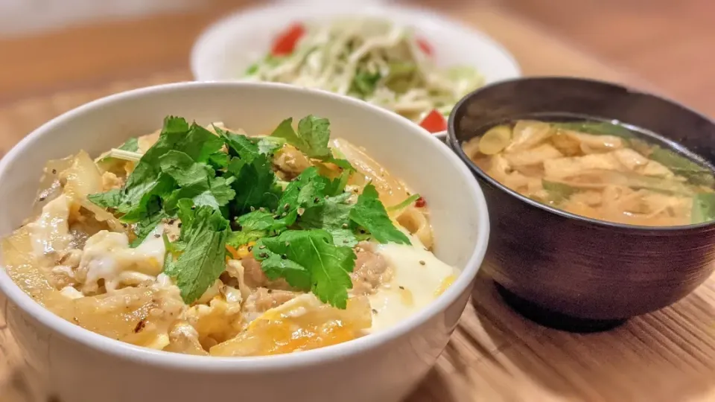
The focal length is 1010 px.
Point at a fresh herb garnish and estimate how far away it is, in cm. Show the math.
Location: (249, 207)
Opposite edges: (91, 196), (406, 236)
Size in the image = sqrt((406 - 91)^2 + (236 - 196)^2) = 318 px
Actual size: about 9.4 cm
Depth = focal length * actual size / size in the image = 1010 * 9.4 / 318 = 29.9 cm
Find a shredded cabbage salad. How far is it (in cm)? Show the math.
Location: (369, 68)
Opposite edges: (272, 48), (480, 85)
Size in the image = sqrt((480 - 272)^2 + (85 - 48)^2) = 211 px
Actual size: about 11.1 cm
Depth = focal length * actual size / size in the image = 1010 * 11.1 / 211 = 53.1 cm
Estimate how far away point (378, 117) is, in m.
0.337
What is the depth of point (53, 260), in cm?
28.1
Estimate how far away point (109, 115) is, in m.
0.322
